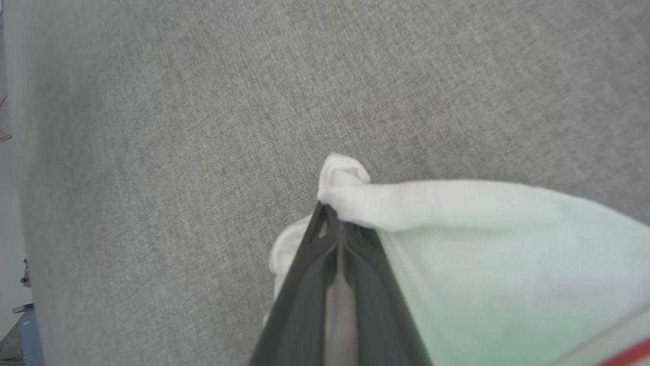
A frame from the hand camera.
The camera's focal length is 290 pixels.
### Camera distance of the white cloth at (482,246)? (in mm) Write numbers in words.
eighty-four millimetres

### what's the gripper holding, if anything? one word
cloth

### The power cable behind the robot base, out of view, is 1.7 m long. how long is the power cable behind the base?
The power cable is 1.7 m long.

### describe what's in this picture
A dark two-fingered gripper pinches a white and pale-green cloth with a bit of red trim over a grey, fabric-like surface.

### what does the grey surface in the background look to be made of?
woven grey fabric

